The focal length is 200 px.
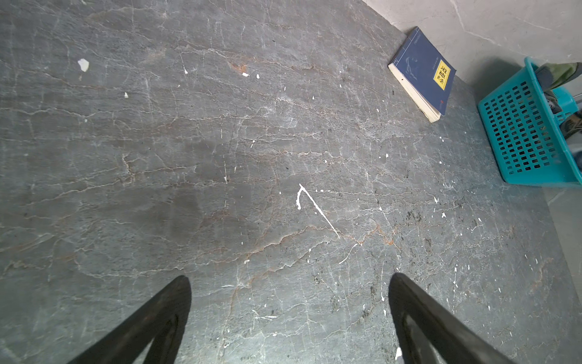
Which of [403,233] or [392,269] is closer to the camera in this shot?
[392,269]

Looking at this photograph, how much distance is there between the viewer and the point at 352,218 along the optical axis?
23.5cm

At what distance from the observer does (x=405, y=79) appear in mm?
355

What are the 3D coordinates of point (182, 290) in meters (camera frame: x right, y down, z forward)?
(-0.044, 0.045, 0.083)

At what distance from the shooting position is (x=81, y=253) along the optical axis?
130 millimetres

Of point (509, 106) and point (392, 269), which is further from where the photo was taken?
point (509, 106)

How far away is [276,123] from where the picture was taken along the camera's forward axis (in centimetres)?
22.2

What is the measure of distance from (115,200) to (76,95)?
79 millimetres

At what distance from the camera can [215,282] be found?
0.516 ft

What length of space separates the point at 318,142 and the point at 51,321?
0.787 ft

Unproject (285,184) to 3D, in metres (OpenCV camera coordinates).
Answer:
(-0.005, 0.009, 0.208)

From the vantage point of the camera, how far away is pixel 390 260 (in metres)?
0.244

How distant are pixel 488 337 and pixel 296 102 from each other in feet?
1.326

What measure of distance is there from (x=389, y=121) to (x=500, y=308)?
1.066 feet

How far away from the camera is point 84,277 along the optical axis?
127mm

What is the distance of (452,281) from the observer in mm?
285

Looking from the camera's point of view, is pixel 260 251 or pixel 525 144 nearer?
pixel 260 251

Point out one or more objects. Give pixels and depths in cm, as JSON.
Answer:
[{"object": "worktop", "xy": [220, 157], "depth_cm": 18.5}]
